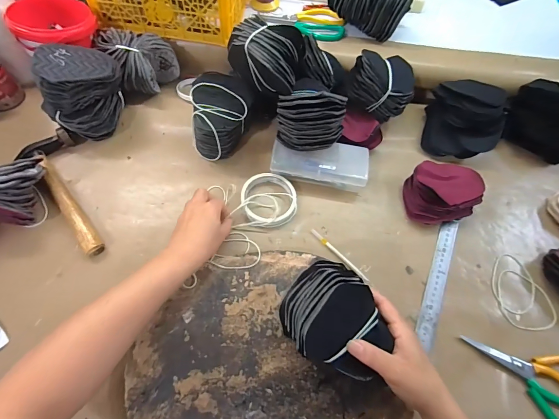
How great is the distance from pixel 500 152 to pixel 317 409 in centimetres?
56.2

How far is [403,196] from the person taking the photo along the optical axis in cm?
53.7

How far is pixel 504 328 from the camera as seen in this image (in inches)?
17.95

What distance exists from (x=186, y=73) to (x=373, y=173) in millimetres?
443

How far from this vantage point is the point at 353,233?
1.661 ft

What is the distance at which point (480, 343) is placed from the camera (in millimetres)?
445

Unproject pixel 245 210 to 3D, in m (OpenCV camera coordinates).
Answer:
(-0.055, 0.002, 0.492)

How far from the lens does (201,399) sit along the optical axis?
36.8cm

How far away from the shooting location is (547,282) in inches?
19.09

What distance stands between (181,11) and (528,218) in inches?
28.12

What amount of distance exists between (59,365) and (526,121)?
78.7 centimetres

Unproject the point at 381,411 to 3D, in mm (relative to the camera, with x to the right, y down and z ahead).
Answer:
(122, 242, 382)

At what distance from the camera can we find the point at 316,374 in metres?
0.39

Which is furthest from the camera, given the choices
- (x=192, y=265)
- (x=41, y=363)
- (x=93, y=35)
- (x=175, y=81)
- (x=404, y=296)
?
(x=175, y=81)

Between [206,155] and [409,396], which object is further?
[206,155]

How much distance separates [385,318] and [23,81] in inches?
29.40

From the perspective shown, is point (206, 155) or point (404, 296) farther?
point (206, 155)

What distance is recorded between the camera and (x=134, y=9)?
0.54 m

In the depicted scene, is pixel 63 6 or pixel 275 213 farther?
pixel 63 6

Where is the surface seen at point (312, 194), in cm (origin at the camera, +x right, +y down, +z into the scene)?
(5.6, -2.6, 53.4)

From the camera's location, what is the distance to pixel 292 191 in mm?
514

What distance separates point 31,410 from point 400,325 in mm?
371

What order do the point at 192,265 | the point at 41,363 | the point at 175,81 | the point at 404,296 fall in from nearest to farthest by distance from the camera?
the point at 41,363
the point at 192,265
the point at 404,296
the point at 175,81
